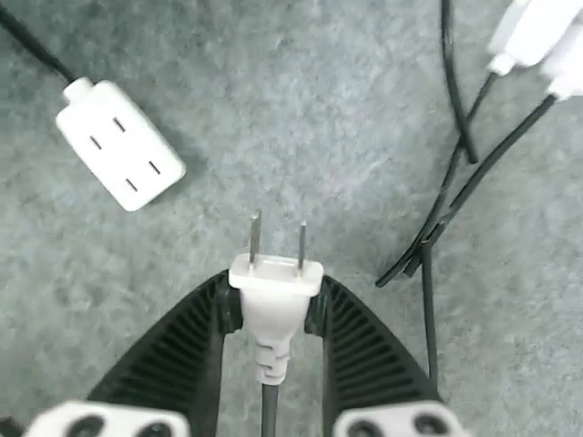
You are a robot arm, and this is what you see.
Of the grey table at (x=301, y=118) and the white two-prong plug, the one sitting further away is the grey table.
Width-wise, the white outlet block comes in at 1.3 inches.
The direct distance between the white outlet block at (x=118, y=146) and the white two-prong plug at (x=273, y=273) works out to 3.8 inches.
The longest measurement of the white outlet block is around 2.2 inches.
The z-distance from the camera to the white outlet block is 6.7 inches.
